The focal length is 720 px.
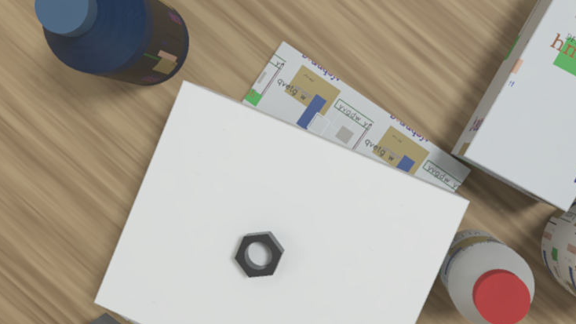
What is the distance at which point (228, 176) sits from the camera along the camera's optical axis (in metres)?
0.450

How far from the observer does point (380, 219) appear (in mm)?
441

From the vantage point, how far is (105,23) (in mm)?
405

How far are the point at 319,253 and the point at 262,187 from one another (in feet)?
0.179

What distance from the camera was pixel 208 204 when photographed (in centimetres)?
45.2

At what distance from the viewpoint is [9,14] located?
1.787 ft

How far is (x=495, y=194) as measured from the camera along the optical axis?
511 mm

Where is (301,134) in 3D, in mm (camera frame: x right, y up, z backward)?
(8, 17, -444)

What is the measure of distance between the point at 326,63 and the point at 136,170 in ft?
0.530

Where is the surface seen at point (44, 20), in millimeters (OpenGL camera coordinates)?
(-131, 76, -386)

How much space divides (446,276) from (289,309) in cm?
10.2

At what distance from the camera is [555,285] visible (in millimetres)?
509

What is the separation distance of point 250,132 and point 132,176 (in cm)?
13.4

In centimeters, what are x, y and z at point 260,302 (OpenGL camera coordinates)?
(-1.8, -8.8, -45.1)

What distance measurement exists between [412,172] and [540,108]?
0.101 meters

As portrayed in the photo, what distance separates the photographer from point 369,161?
440mm

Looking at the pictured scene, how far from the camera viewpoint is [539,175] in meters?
0.441

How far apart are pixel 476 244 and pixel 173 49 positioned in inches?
9.40
